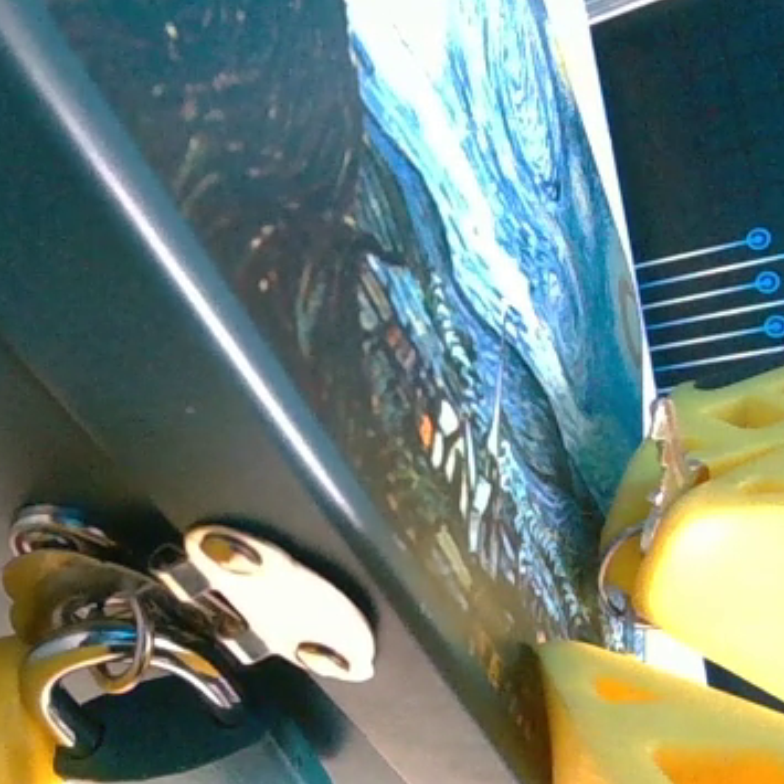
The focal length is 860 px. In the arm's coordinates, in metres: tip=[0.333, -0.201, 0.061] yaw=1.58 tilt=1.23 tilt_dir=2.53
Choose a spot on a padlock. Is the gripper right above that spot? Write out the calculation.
Padlock: at (202, 771)
Going straight down, the gripper lands at: (294, 692)
Offset right in the image ≈ -0.011 m
Offset up in the image ≈ -0.008 m
Image right, in the arm's axes = (cos(yaw), sin(yaw)) = (cos(1.58), sin(1.58)) = (-0.009, 1.000)
Image up, in the arm's axes = (-sin(yaw), cos(yaw)) = (-1.000, -0.009)
Move = offset right × image right + offset up × image up = -0.011 × (-0.009, 1.000) + (-0.008) × (-1.000, -0.009) = (0.008, -0.011) m
Target = tip + move = (0.333, -0.201) + (0.008, -0.011) = (0.341, -0.212) m
Distance to move = √(0.008² + (-0.011)²) = 0.014 m
Lined up (within 0.02 m)? 0.014 < 0.02, so yes
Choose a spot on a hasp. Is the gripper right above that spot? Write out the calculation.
Hasp: at (272, 592)
Going straight down, the gripper lands at: (294, 692)
Offset right in the image ≈ -0.028 m
Offset up in the image ≈ 0.005 m
Image right, in the arm's axes = (cos(yaw), sin(yaw)) = (cos(1.58), sin(1.58)) = (-0.009, 1.000)
Image up, in the arm's axes = (-sin(yaw), cos(yaw)) = (-1.000, -0.009)
Move = offset right × image right + offset up × image up = -0.028 × (-0.009, 1.000) + 0.005 × (-1.000, -0.009) = (-0.005, -0.028) m
Target = tip + move = (0.333, -0.201) + (-0.005, -0.028) = (0.328, -0.229) m
Distance to move = √((-0.005)² + (-0.028)²) = 0.028 m
Lined up (within 0.02 m)? 0.028 ≥ 0.02, so no
